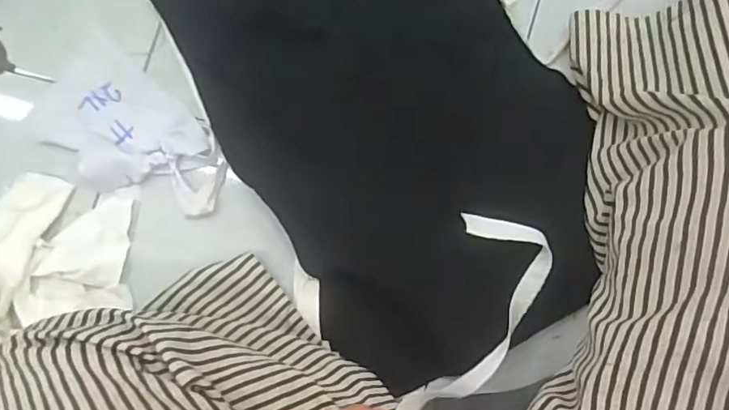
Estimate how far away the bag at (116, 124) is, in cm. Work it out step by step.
Edge pixels: (57, 77), (214, 211)
Real span ≈ 22.5 cm
Span in the image = √((214 − 57)² + (211 − 77)²) = 206 px
Focal length ≈ 550 px
Depth = focal length × real span / span in the image = 550 × 22.5 / 206 = 60.1 cm
